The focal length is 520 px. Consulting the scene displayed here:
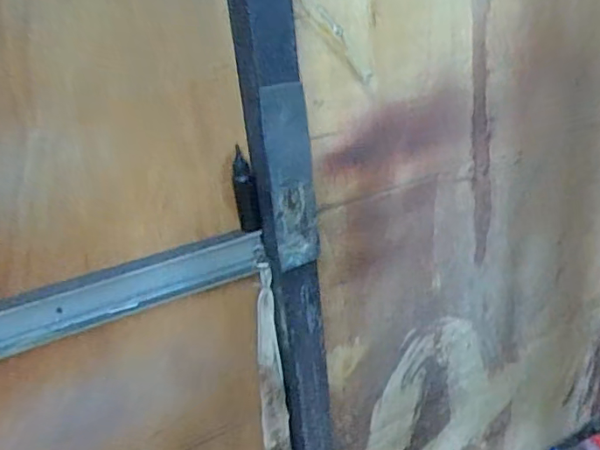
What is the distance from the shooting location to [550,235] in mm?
1417

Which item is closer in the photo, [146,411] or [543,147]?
[146,411]

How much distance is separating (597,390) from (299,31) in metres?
1.69

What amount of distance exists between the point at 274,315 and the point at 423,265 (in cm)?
41.5

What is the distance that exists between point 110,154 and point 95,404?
455 millimetres

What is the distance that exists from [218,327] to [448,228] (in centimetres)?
56.8

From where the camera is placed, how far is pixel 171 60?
843mm

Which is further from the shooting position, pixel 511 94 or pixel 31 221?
pixel 511 94

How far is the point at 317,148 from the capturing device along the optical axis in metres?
0.94

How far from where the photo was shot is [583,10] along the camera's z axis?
1238 mm

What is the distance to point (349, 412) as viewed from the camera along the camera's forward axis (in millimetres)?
1195

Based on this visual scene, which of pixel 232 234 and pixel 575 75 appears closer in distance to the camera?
pixel 232 234

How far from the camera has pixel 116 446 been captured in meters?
0.98

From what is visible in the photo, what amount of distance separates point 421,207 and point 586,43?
2.038ft

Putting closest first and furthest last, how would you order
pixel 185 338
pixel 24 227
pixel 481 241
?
1. pixel 24 227
2. pixel 185 338
3. pixel 481 241

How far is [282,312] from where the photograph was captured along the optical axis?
0.94m

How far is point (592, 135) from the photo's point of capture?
1400mm

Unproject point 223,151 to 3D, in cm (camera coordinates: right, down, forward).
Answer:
(-13.2, -12.6, 89.4)

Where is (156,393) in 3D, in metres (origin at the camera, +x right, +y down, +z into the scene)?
(-0.283, 0.331, 1.016)

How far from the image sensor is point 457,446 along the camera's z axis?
1487 millimetres

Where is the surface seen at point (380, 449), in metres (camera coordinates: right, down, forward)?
(0.205, 0.568, 1.309)

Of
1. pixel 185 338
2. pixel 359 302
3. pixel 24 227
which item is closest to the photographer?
pixel 24 227

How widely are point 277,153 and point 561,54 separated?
0.85m
